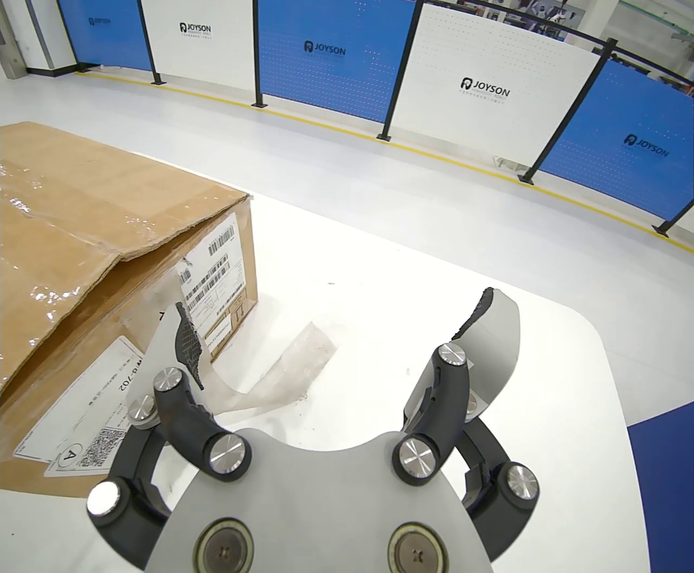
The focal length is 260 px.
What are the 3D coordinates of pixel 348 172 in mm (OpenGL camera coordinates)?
(121, 818, -2023)

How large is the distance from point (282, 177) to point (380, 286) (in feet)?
5.506

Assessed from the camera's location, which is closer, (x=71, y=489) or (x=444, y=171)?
(x=71, y=489)

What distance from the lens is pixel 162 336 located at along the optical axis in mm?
98

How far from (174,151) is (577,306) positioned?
2873 mm

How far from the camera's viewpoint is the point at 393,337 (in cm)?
33.9

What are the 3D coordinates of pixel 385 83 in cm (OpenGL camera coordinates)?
(48.7, 176.8, -229.6)

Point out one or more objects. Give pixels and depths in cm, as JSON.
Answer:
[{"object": "box wall", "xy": [97, 358], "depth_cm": 14.4}]

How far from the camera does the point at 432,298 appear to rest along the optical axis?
15.50 inches

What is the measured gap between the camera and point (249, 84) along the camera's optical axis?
8.804 feet

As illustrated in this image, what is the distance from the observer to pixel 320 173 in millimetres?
1946

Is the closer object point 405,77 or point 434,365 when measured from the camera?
point 434,365

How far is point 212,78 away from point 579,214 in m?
3.929

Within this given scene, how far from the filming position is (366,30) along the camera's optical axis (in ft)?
6.775

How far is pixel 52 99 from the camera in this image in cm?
233.0

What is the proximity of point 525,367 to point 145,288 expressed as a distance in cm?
43.0

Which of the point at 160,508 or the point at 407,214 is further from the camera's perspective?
the point at 407,214

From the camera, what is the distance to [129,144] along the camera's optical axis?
6.284 ft
